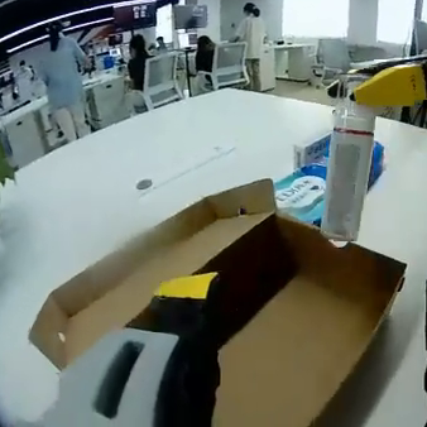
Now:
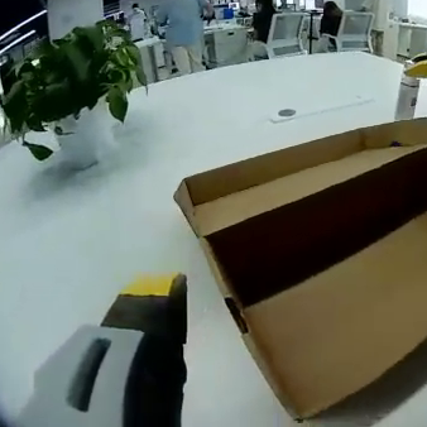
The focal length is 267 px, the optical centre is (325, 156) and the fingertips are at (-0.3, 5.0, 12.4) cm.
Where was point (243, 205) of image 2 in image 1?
[94, 324]
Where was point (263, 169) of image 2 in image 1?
[113, 272]
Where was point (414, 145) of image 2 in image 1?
[259, 214]
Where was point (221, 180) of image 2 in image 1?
[80, 291]
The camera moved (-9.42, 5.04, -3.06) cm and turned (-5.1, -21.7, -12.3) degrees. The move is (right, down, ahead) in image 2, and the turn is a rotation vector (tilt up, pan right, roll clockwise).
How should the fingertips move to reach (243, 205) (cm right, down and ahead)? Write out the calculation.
Match in image 1: (94, 324)
Lens distortion: too large to triangulate
Estimated depth ≈ 26.1 cm
Right of the camera ≈ -8.5 cm
Down from the camera ≈ 5.0 cm
From the fingertips = (right, down, depth) - fingertips = (-8.5, 5.0, 26.1) - (-0.3, 5.0, 12.4) = (-8.2, 0.0, 13.7) cm
Between the fingers? no
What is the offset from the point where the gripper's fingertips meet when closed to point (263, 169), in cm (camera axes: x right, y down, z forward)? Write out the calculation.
Match in image 1: (113, 272)
Lens distortion: too large to triangulate
Estimated depth ≈ 36.9 cm
Right of the camera ≈ -8.8 cm
Down from the camera ≈ 1.9 cm
From the fingertips = (right, down, depth) - fingertips = (-8.8, 1.9, 36.9) - (-0.3, 5.0, 12.4) = (-8.5, -3.1, 24.5) cm
Between the fingers? no
